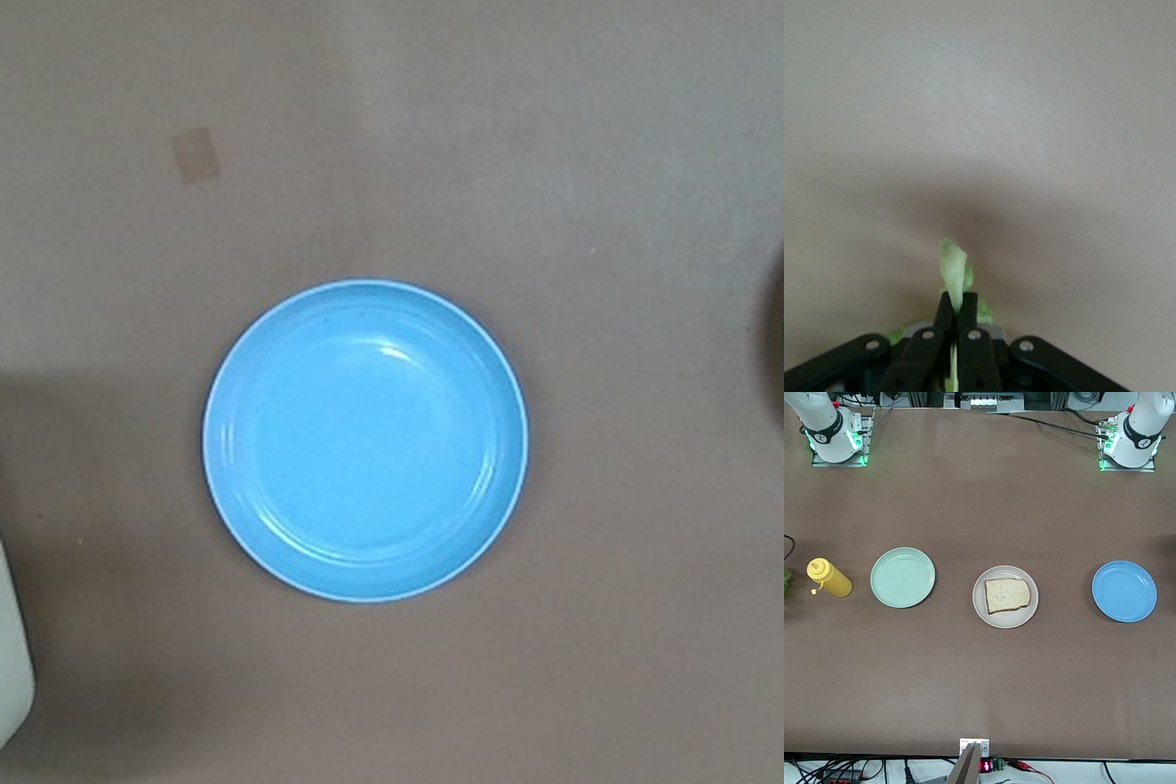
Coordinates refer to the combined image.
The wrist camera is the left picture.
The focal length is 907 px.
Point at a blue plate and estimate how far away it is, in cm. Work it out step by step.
Location: (367, 440)
Edge pixels: (250, 556), (480, 327)
Size in the image = sqrt((480 - 250)^2 + (556 - 327)^2) = 325 px
True size: about 19.9 cm
Distance = focal length * true size / size in the image = 907 * 19.9 / 325 = 55.5 cm
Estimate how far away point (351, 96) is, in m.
0.54
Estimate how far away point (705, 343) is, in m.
0.57
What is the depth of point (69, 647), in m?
0.60
